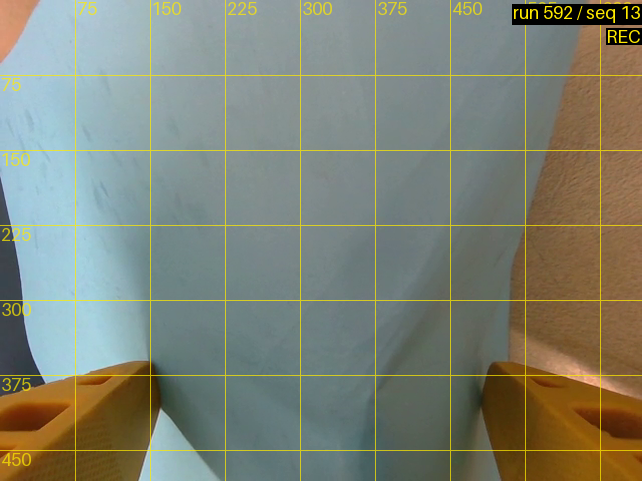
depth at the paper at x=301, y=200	0.085 metres.
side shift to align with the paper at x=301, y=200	0.005 metres to the left.
